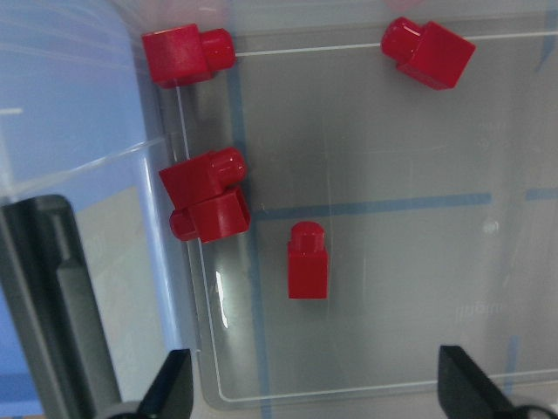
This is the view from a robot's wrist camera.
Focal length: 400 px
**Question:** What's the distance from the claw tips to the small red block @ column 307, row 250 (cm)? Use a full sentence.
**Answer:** Measured at the fingertips, my distance to the small red block @ column 307, row 250 is 16.6 cm.

